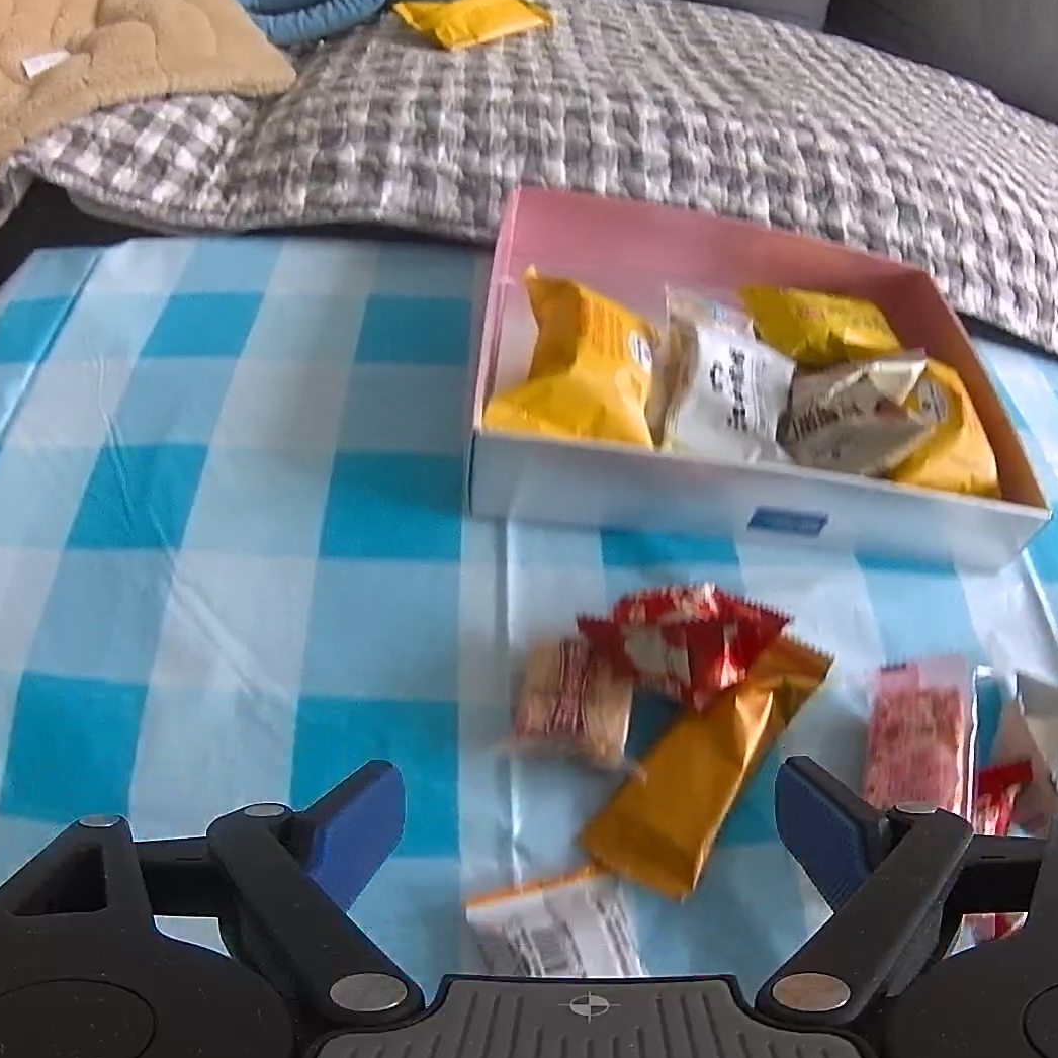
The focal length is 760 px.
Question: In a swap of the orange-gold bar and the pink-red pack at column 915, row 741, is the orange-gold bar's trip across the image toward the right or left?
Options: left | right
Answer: right

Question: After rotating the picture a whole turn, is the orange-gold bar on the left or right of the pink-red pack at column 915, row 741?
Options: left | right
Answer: left

